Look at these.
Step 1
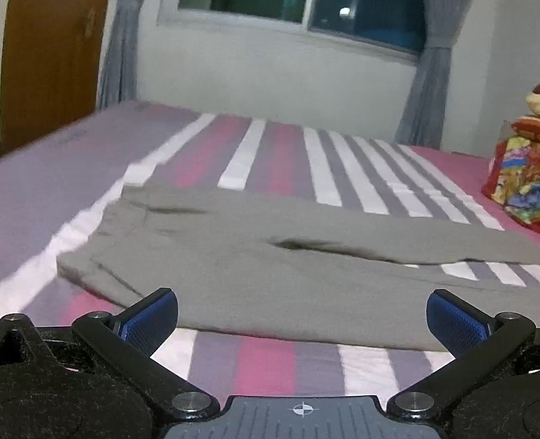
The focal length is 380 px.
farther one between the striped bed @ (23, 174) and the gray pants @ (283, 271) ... The striped bed
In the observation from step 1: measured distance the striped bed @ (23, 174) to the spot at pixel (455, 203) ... 104.3 cm
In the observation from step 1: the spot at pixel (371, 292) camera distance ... 50.5 cm
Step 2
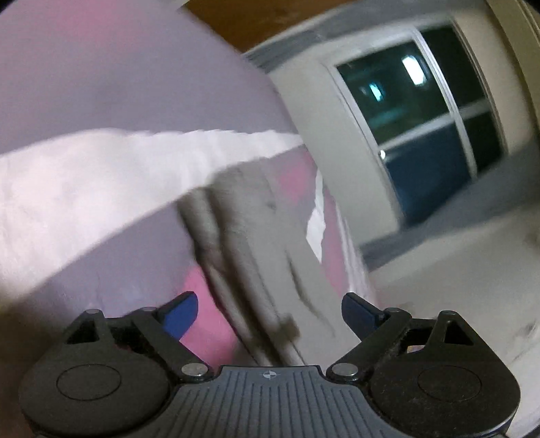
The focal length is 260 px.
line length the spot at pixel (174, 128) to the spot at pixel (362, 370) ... 25.0 cm
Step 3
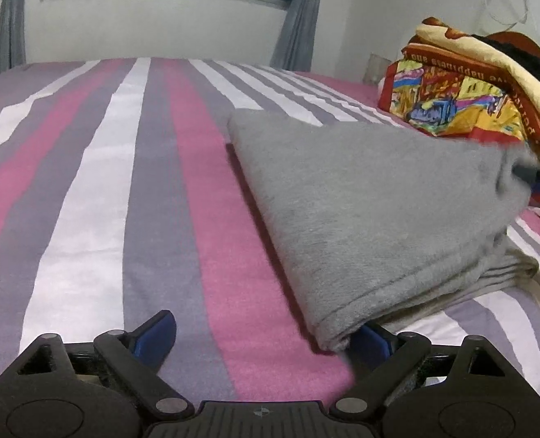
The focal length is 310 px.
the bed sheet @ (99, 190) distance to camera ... 21.9 cm
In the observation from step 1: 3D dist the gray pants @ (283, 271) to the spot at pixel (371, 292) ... 12.5 cm
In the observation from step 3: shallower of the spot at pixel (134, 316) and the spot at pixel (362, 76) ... The spot at pixel (134, 316)
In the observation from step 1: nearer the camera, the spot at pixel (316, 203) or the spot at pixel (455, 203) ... The spot at pixel (316, 203)
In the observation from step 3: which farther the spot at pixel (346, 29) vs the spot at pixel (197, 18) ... The spot at pixel (346, 29)
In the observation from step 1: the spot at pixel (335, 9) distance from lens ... 211.8 cm
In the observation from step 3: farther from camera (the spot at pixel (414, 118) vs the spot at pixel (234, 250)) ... The spot at pixel (414, 118)
